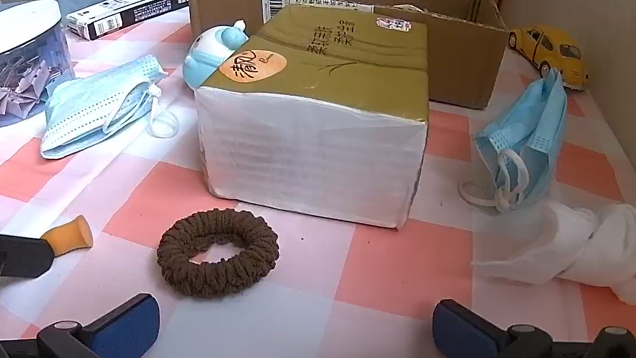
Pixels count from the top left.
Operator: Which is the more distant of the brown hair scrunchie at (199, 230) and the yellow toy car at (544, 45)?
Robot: yellow toy car
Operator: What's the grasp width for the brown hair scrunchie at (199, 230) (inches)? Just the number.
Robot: 1.9
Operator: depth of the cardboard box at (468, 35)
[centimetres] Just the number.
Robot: 24.5
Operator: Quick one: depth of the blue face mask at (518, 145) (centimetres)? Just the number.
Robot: 17.6
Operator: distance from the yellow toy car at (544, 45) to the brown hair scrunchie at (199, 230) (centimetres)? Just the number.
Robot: 36.4
